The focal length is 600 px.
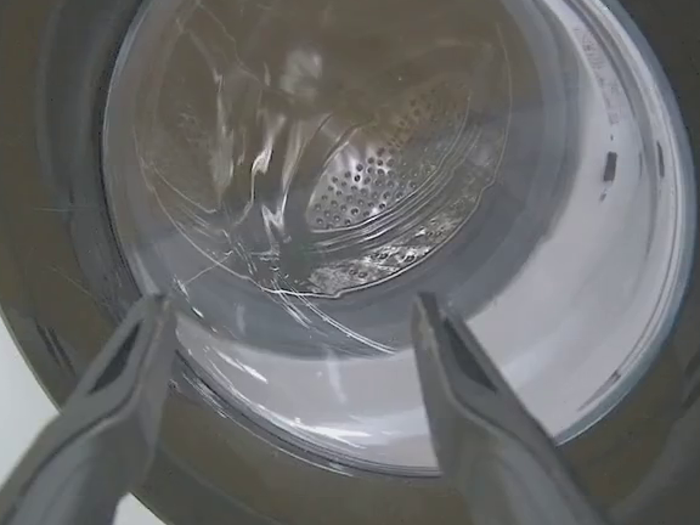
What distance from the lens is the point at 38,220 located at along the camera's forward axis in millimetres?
362

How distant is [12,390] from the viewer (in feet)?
1.465

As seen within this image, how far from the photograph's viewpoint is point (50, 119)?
345mm

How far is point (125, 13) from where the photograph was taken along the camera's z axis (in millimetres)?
340
